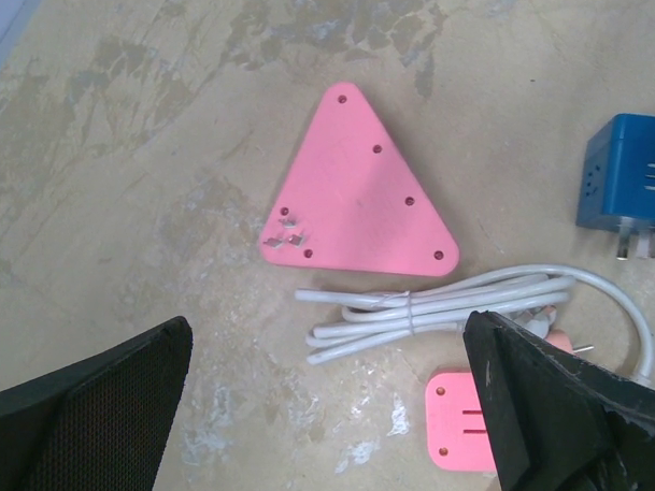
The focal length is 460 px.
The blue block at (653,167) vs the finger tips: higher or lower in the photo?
higher

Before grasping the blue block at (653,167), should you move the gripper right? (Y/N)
Y

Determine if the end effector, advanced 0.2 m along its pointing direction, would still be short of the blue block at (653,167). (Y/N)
N

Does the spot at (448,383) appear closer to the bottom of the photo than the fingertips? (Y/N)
Y

